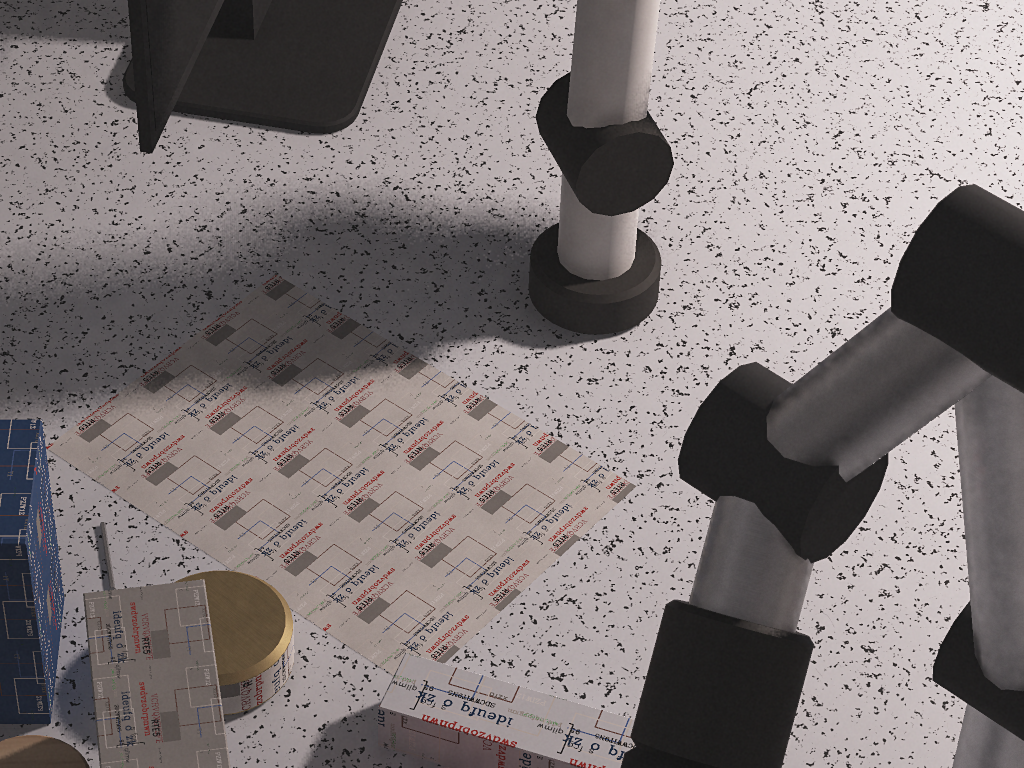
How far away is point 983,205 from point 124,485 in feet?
2.410

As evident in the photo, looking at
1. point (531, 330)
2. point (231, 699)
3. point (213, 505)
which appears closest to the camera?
point (231, 699)

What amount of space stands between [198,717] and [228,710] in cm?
26.4

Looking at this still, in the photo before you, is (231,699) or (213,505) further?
(213,505)

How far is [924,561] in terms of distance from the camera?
1644 millimetres

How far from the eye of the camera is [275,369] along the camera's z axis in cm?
174.4

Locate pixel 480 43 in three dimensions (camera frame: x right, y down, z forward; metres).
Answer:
(-0.023, -0.247, 1.995)

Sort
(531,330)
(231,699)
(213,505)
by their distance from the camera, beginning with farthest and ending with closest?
(531,330) → (213,505) → (231,699)

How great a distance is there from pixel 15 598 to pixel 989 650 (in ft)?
1.684

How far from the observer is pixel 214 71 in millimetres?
1945

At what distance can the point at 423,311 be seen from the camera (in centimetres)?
178.8

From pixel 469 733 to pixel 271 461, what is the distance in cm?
26.9

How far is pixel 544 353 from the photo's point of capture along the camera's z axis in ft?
5.784

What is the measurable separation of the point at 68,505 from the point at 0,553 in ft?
0.723

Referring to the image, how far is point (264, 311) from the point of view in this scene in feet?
5.848

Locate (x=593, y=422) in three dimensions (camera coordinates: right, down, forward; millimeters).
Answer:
(51, 24, 1719)

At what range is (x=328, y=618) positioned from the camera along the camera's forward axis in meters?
1.597

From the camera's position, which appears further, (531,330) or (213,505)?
(531,330)

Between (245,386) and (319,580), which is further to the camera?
(245,386)

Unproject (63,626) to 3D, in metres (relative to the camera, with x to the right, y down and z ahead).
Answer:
(-0.259, 0.140, 1.586)

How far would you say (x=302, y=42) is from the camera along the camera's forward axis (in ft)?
6.471

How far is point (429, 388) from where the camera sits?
173.6 centimetres

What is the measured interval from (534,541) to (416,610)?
0.293ft
